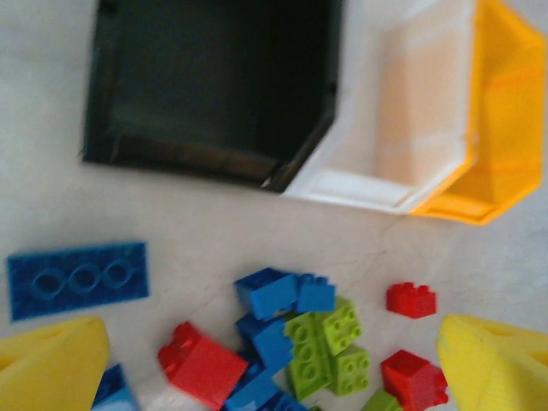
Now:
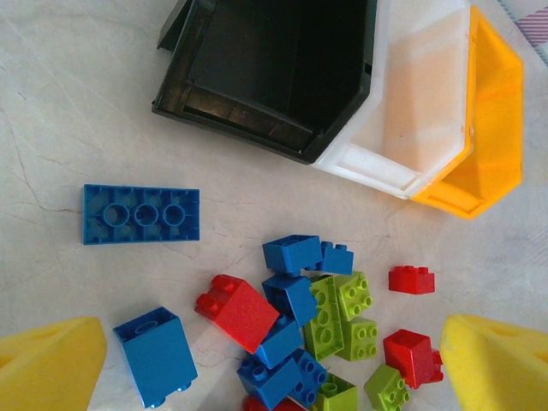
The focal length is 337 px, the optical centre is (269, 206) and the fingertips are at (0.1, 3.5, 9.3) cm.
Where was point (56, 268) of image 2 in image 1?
out of view
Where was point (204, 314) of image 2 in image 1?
[164, 369]
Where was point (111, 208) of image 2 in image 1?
[40, 279]
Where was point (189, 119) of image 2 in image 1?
[127, 166]
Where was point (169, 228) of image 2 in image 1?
[113, 289]
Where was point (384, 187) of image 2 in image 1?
[372, 207]
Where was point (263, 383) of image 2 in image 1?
out of view
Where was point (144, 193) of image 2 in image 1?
[79, 257]
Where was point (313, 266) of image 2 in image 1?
[288, 307]
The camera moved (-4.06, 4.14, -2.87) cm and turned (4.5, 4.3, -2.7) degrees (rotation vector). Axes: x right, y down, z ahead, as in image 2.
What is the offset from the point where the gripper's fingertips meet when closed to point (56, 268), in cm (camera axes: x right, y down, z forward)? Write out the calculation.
Same point in image 1: out of view, so can't triangulate
Estimated depth ~ 18.4 cm
Right of the camera = (x - centre x) * depth / focal length = (56 - 269) * 18.4 / 337 = -11.6 cm
Down from the camera = (y - centre y) * depth / focal length = (268 - 206) * 18.4 / 337 = 3.4 cm
From the fingertips = (right, down, depth) - fingertips = (-11.6, 3.4, 18.4) - (0.1, 3.5, 9.3) = (-11.7, -0.1, 9.1) cm
Between the fingers? no
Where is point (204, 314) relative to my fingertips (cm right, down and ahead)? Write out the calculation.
Same point in image 1: (164, 369)
Lens distortion: small
Corrected for the turn = (164, 369) rotated by (-4.5, -4.3, 2.7) degrees = (121, 402)
Parallax in y = 402 - 314 = 88 px
Pixels from centre = 402 - 206 = 196 px
Depth = (focal length * move down - pixels from centre * move ahead) / parallax = (337 * 4.14 - 196 * (-2.87)) / 88 = (1395.18 - (-562.52)) / 88 = 1957.7 / 88 = 22.2 cm
Right of the camera = (x - centre x) * depth / focal length = (204 - 269) * 22.2 / 337 = -4.3 cm
Down from the camera = (y - centre y) * depth / focal length = (314 - 206) * 22.2 / 337 = 7.1 cm
From the fingertips = (right, down, depth) - fingertips = (-4.3, 7.1, 22.2) - (0.1, 3.5, 9.3) = (-4.4, 3.6, 12.9) cm
Between the fingers? no
